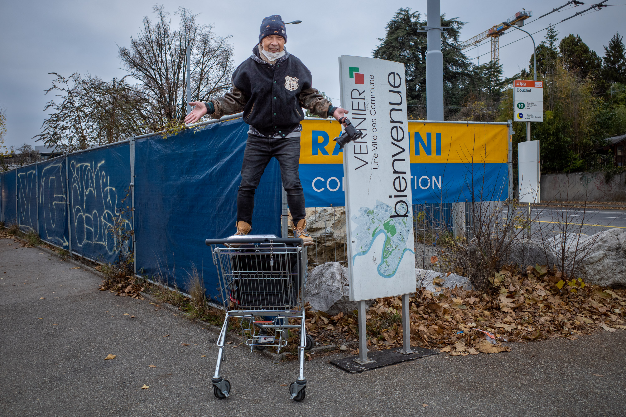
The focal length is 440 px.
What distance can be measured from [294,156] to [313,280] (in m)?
1.63

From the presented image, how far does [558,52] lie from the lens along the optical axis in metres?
41.3

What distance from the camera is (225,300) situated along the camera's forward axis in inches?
183

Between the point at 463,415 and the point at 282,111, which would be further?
the point at 282,111

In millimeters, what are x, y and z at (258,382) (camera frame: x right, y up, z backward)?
(-415, -1329, -3391)

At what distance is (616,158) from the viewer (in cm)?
2816

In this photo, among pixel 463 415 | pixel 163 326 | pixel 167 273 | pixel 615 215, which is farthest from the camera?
pixel 615 215

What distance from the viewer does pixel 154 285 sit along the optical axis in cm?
648

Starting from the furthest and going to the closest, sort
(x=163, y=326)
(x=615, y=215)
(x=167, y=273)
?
(x=615, y=215) > (x=167, y=273) > (x=163, y=326)

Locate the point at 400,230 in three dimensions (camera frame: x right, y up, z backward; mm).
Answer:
(790, -196, -3990)

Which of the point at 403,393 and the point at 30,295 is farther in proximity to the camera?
the point at 30,295

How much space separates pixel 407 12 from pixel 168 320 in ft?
105

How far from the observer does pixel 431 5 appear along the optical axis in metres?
7.67

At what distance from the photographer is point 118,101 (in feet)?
46.1

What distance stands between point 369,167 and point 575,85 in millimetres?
30144

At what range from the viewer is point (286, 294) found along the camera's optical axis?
3244 millimetres

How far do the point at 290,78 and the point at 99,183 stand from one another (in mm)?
5773

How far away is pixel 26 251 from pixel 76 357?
8.94m

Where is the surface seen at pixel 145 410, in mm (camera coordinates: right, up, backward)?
(-1123, -1350, -2971)

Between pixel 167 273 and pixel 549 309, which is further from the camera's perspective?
pixel 167 273

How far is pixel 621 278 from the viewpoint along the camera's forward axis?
5.41 meters

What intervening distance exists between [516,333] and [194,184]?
12.9ft

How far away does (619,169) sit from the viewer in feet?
85.1
